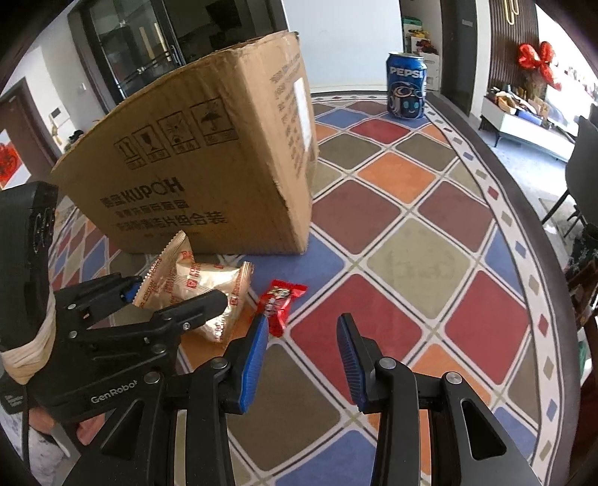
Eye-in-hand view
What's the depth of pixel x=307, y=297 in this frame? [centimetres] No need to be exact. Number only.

16

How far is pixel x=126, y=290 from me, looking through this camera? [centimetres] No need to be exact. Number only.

13

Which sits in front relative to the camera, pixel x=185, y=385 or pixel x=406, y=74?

pixel x=185, y=385

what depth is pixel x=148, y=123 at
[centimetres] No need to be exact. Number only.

8

